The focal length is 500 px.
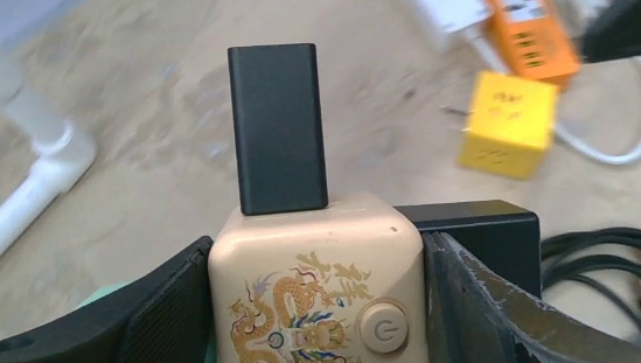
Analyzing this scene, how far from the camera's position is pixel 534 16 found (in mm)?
423

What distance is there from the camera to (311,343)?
12.6cm

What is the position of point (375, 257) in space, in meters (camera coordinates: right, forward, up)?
(0.014, 0.126, -0.019)

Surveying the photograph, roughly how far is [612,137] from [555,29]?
4.11 inches

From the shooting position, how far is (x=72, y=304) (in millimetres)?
397

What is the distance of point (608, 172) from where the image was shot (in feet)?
1.290

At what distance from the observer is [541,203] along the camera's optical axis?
0.389m

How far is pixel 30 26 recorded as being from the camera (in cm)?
52.3

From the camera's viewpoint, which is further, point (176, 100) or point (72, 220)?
point (176, 100)

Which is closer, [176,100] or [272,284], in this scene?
[272,284]

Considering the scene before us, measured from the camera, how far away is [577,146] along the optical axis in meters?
0.400

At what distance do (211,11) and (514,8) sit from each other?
0.957 ft

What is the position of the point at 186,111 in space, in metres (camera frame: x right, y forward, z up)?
(-0.120, 0.458, 0.063)

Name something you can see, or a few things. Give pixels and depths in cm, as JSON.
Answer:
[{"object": "black plug", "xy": [279, 126], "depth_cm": 14.0}, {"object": "beige cube socket", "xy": [318, 312], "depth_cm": 12.6}]

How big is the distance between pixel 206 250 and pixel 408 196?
286mm

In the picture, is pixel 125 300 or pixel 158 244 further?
pixel 158 244

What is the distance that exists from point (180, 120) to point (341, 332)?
1.197 feet

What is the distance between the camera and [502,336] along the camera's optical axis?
8.4 centimetres
